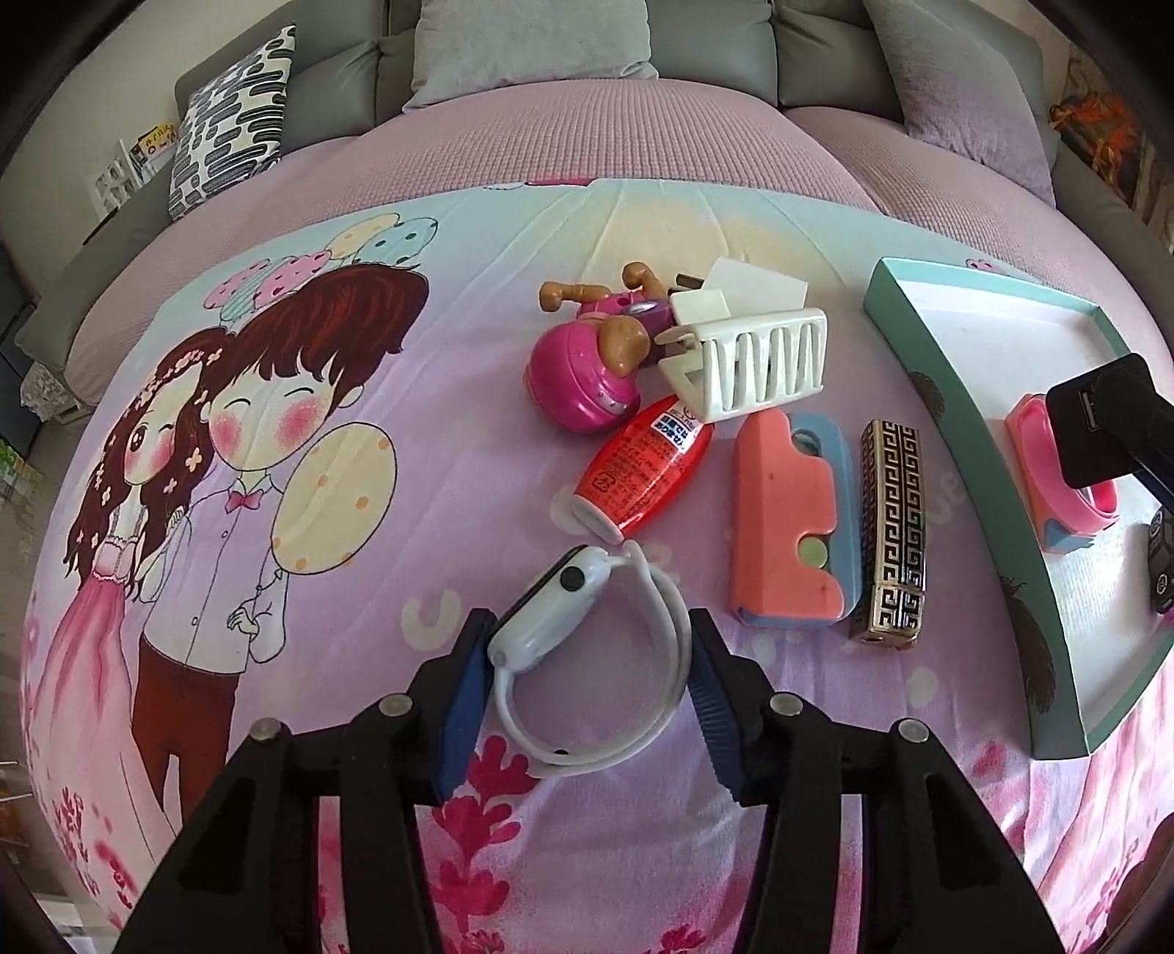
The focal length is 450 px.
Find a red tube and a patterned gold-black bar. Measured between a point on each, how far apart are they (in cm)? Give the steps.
Red tube: at (646, 470), depth ≈ 13.4 cm
Patterned gold-black bar: at (891, 535), depth ≈ 12.0 cm
Gap in the image plane ≈ 8.1 cm
Depth gap = 13.4 − 12.0 = 1.4 cm
Distance = √(gap in the image plane² + depth gap²) = √(8.1² + 1.4²) = 8.2 cm
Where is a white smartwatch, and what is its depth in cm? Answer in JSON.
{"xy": [587, 652], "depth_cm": 12.7}
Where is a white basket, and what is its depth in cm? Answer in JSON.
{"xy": [756, 362], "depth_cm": 12.3}
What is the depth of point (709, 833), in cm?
9.8
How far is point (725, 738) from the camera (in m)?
0.079
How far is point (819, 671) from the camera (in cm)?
11.7
